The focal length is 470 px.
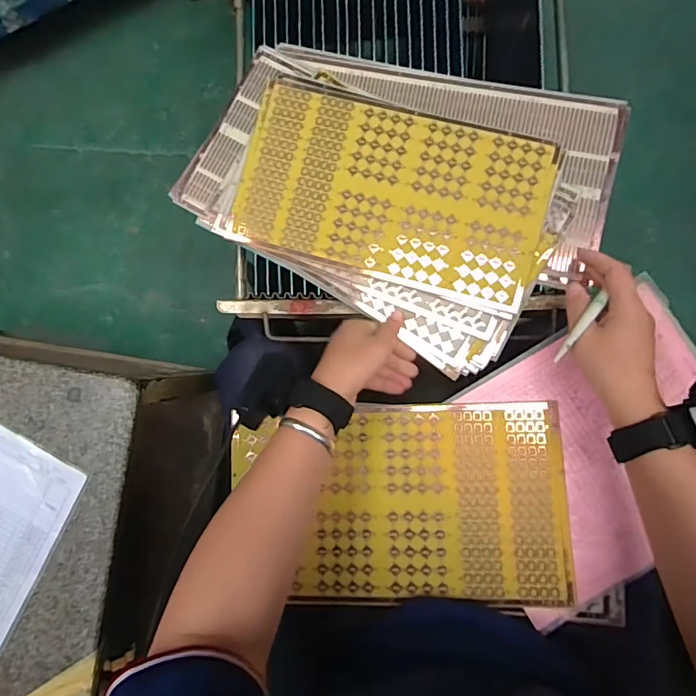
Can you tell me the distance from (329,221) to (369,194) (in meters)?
0.051

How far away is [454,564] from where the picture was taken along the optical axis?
0.457 meters

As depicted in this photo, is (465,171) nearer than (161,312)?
Yes

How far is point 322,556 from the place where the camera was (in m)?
0.461

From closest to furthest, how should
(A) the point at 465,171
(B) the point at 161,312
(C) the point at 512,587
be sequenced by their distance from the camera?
(C) the point at 512,587, (A) the point at 465,171, (B) the point at 161,312

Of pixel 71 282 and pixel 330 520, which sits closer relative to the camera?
pixel 330 520

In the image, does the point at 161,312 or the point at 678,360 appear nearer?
the point at 678,360

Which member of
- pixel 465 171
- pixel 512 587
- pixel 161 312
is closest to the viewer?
pixel 512 587

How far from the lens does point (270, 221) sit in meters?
0.501

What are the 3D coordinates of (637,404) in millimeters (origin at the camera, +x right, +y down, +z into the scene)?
(228, 44, 386)

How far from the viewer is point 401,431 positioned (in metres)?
0.473

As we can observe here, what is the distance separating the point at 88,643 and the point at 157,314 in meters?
0.667

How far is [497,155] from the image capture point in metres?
0.495

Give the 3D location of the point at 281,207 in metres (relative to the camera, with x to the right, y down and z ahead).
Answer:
(-0.073, -0.152, 0.502)

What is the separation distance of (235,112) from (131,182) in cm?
62.2

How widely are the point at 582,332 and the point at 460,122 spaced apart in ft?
0.834

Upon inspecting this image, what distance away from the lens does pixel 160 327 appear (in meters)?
1.003

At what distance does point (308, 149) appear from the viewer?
1.652ft

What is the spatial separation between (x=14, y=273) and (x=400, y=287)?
3.119ft

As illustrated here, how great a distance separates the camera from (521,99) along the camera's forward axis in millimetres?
506

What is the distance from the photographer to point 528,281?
0.493 metres

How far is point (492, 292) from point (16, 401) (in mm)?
507

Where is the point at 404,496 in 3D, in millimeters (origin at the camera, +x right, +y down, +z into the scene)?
(54, 144, 466)
